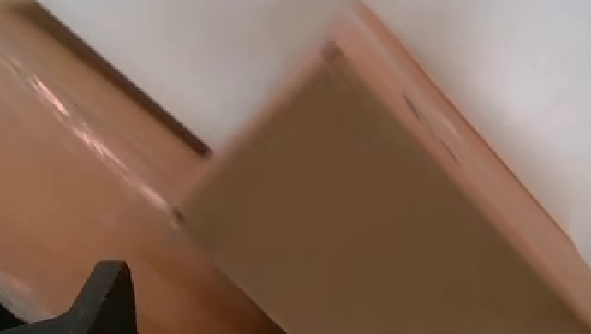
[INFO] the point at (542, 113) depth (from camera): 37.4 cm
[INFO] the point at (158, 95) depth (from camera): 36.6 cm
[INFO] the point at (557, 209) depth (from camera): 39.1 cm
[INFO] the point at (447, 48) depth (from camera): 36.2 cm
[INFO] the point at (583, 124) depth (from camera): 37.6 cm
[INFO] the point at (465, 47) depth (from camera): 36.2 cm
